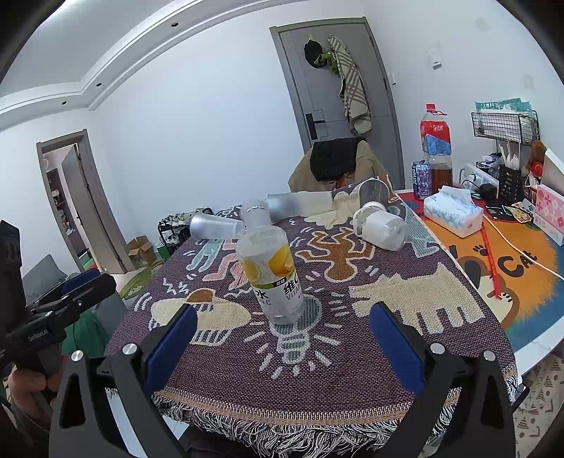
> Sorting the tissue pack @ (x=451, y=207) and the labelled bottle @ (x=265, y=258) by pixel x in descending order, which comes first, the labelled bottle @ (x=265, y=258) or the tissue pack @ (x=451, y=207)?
The tissue pack.
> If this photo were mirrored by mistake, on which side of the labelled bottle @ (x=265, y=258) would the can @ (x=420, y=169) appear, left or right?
Left.
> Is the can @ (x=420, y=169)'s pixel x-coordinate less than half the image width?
No.
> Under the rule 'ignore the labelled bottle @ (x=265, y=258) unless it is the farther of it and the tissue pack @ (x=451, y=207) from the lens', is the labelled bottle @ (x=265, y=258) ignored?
Yes.
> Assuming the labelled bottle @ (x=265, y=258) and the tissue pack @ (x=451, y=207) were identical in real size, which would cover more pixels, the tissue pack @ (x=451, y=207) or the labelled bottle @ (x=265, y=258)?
The labelled bottle.
